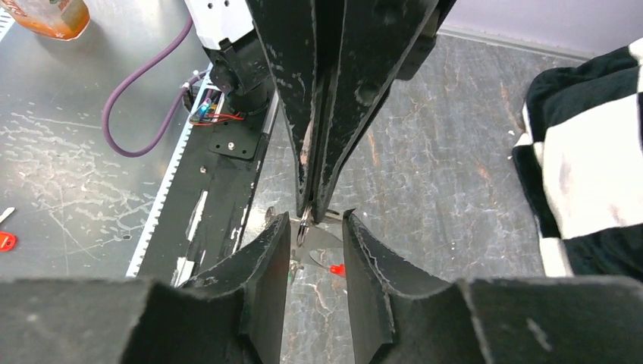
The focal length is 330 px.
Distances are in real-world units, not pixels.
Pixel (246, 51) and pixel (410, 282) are 15 inches apart.
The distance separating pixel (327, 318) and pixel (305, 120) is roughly 14 inches.
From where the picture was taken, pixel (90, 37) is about 21 inches away.
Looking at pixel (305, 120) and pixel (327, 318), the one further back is pixel (327, 318).
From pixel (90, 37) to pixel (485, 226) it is 28 inches.
